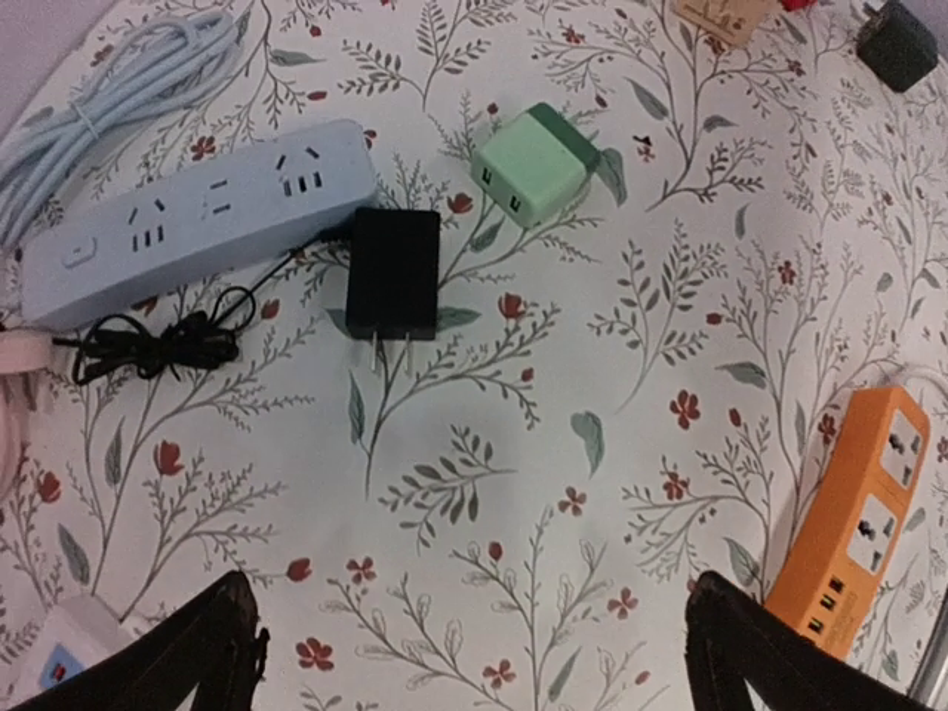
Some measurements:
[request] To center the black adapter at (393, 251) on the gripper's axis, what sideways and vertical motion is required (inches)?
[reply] The alignment correction needed for the black adapter at (393, 251) in the gripper's frame is 1.2 inches to the left and 1.6 inches up.
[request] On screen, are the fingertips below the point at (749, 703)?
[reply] No.
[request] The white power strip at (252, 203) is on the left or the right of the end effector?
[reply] The answer is left.
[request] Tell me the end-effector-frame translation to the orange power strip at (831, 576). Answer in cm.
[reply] Shift 17.1 centimetres to the right, 8.7 centimetres down and 5.7 centimetres forward.
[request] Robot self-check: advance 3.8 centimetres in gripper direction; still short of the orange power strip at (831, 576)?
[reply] yes
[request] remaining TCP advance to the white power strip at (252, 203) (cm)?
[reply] About 12.9 centimetres along the axis.
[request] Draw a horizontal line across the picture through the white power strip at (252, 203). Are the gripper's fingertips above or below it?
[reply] In the picture, the gripper's fingertips are below the white power strip at (252, 203).
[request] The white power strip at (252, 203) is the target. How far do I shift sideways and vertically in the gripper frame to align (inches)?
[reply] Aligning the claw with the white power strip at (252, 203) in the tool frame takes 3.5 inches to the left and 2.4 inches up.
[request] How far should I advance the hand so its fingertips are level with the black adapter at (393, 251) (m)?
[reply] Close to 0.127 metres.
